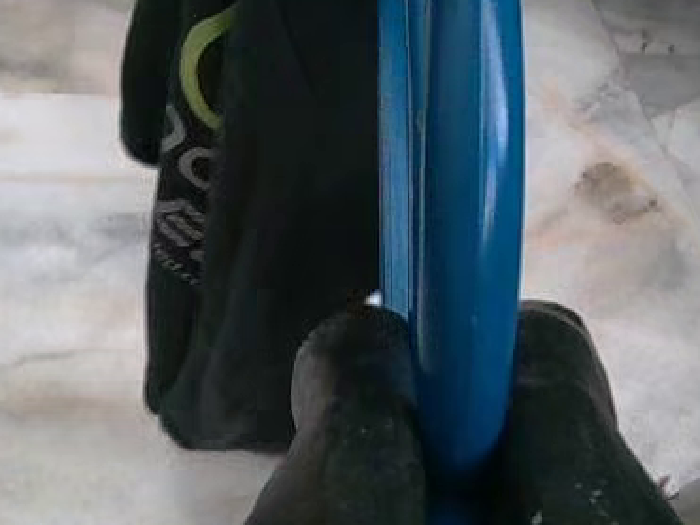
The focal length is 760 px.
> What's the difference between how far the surface at (616, 8) is and how far the surface at (451, 327) is from the camera in millimeters?
~1103 mm
> What depth does the camera see the surface at (538, 490) at in millimeters?
~60 mm
> quick check: the surface at (680, 89) or the surface at (444, 108) closer to cam?
The surface at (444, 108)
> At what distance from the camera does the surface at (616, 146) appear in millimeters?
~1056 mm
> Depth to the surface at (685, 76), please. Give it in millimeters.
~1138 mm
> How far off is the surface at (538, 490) from the surface at (616, 146) in millimeters?
~1072 mm
